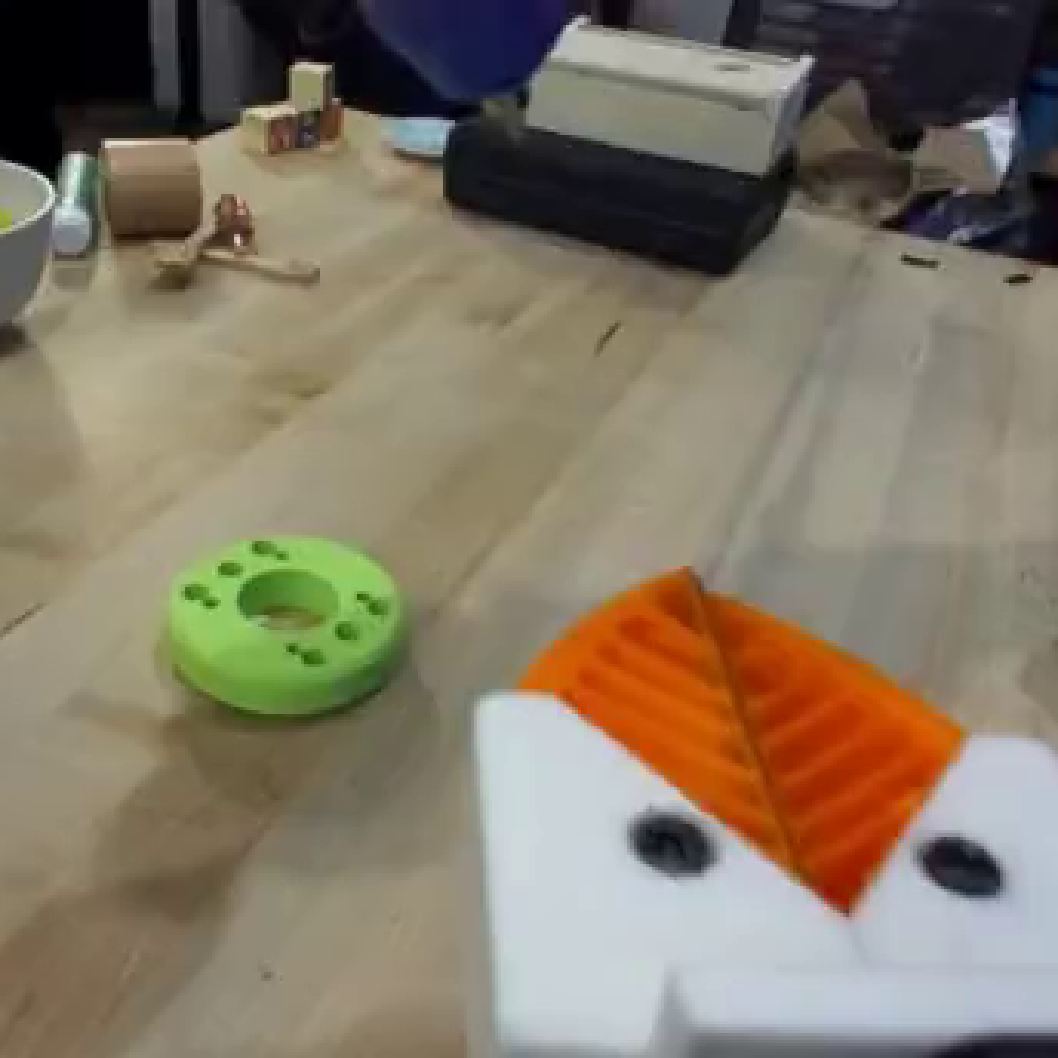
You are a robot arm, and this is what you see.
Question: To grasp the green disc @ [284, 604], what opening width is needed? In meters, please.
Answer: Around 0.085m, I'd say.

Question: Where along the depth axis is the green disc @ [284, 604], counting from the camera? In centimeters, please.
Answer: 44.0cm from the camera.

